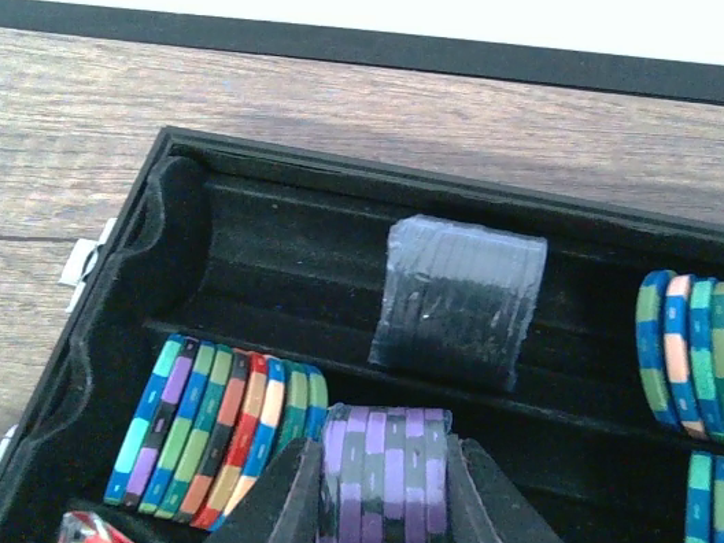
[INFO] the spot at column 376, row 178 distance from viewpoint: 140 mm
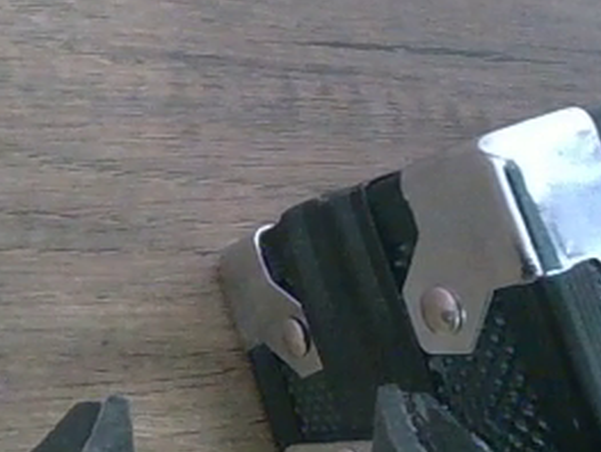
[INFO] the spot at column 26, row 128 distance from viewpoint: 131 mm
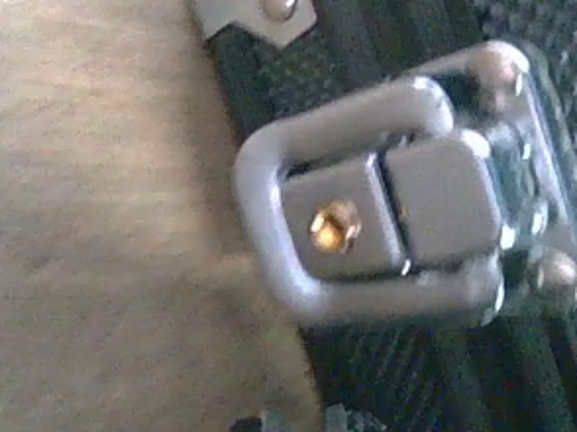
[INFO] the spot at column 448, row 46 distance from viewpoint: 85 mm
